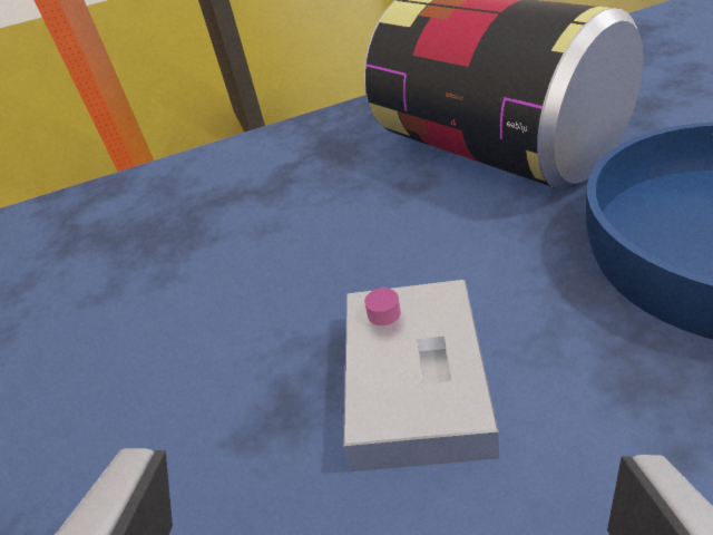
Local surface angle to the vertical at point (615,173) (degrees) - 5°
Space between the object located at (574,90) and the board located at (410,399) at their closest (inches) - 2.5in
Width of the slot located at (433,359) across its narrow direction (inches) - 0.3in
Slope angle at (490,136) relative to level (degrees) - 83°
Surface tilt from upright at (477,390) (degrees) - 90°
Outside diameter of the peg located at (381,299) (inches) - 0.5in
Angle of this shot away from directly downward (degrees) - 51°
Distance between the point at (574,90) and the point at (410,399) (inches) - 5.3in
